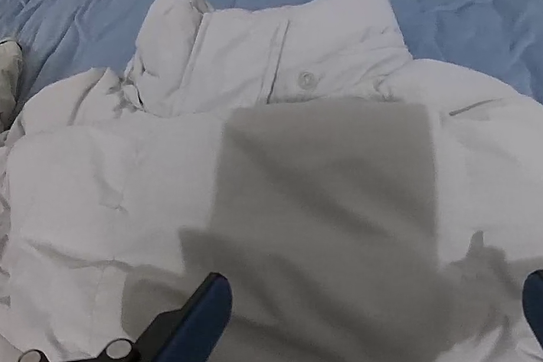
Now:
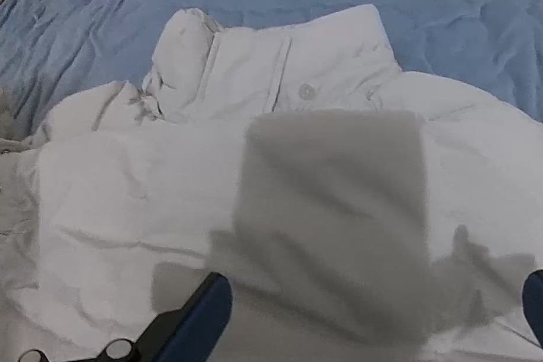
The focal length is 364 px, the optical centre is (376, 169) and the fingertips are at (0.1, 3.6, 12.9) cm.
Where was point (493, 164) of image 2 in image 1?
[521, 167]
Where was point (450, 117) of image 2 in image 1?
[473, 113]
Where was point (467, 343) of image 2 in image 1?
out of view
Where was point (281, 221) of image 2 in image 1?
[276, 234]
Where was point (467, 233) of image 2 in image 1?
[484, 242]
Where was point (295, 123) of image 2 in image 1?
[293, 117]
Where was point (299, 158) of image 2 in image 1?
[296, 158]
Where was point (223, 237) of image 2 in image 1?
[209, 254]
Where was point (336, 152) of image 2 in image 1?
[339, 151]
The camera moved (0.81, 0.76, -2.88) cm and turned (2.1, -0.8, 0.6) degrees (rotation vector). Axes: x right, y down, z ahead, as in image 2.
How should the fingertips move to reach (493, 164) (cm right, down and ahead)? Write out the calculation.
Match in image 1: (521, 167)
Lens distortion: too large to triangulate
Depth: about 19.3 cm
Right of the camera: about 6.5 cm
Down from the camera: about -0.3 cm
From the fingertips = (right, down, depth) - fingertips = (6.5, -0.3, 19.3) - (0.1, 3.6, 12.9) = (6.4, -3.9, 6.4) cm
Between the fingers? no
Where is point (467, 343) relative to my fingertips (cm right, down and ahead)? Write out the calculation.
Match in image 1: out of view, so can't triangulate
Depth: about 14.4 cm
Right of the camera: about 4.0 cm
Down from the camera: about 7.7 cm
From the fingertips = (right, down, depth) - fingertips = (4.0, 7.7, 14.4) - (0.1, 3.6, 12.9) = (3.9, 4.1, 1.5) cm
Between the fingers? no
